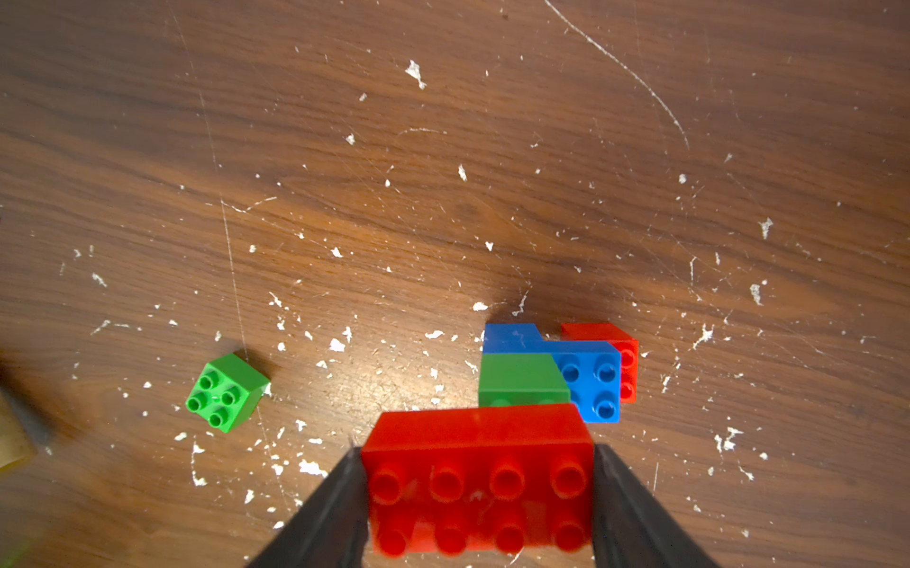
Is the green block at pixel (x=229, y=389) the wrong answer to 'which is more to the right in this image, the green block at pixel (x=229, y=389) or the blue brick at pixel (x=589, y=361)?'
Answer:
yes
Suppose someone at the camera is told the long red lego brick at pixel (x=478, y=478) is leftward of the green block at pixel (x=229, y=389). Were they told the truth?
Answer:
no
